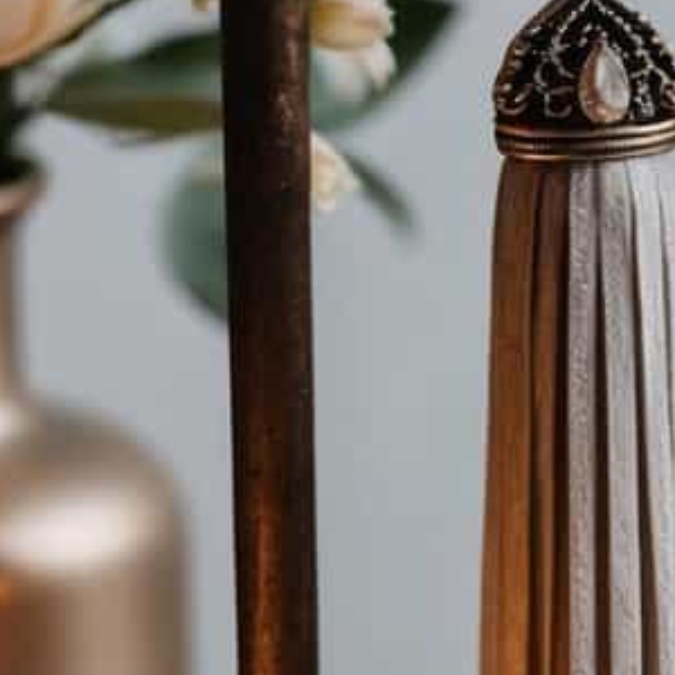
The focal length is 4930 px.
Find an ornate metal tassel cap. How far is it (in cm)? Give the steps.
Position in the image: (588, 79)
Edges: (541, 165), (628, 5)
Size in pixels = √((628 − 541)² + (165 − 5)²) = 182 px
Physical size ≈ 1.2 cm
Distance from the camera = focal length × physical size / size in pixels = 4930 × 1.2 / 182 = 32.5 cm
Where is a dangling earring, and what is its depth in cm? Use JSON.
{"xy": [581, 390], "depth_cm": 32.4}
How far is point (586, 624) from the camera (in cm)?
32.7
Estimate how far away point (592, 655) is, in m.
0.328
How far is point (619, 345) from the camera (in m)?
0.325
